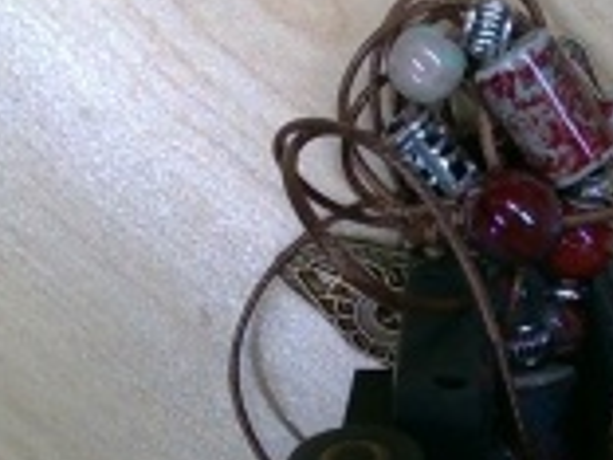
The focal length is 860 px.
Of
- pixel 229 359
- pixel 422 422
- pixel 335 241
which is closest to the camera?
pixel 422 422

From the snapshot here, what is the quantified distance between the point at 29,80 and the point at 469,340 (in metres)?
0.068

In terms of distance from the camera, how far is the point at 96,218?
11.7 cm

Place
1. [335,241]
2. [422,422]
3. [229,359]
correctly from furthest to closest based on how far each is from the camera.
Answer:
[229,359] > [335,241] > [422,422]

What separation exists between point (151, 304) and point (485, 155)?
5.3cm

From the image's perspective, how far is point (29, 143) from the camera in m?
0.117

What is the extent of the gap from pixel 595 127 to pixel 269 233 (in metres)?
0.047

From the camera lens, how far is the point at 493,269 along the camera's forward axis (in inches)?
3.32

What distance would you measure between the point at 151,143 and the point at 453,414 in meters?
0.058

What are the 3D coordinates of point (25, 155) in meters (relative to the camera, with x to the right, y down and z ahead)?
(-0.035, -0.009, 0.117)

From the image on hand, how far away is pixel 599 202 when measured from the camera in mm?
82

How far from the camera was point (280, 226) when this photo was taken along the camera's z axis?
0.112 metres

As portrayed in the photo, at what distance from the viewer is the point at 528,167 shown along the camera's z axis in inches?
3.26

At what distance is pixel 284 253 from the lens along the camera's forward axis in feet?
0.363

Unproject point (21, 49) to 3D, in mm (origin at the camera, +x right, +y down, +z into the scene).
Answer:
(-34, -22, 116)

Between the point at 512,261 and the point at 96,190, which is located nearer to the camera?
the point at 512,261

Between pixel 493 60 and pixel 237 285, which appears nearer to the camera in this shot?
pixel 493 60

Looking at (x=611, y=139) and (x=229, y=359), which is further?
(x=229, y=359)

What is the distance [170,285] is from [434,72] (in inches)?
1.98

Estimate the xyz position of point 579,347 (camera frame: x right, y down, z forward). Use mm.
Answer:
(28, 12, 84)

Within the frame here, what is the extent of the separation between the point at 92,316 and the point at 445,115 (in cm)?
5.7

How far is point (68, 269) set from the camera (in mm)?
118

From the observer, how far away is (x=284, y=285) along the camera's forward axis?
0.113 m
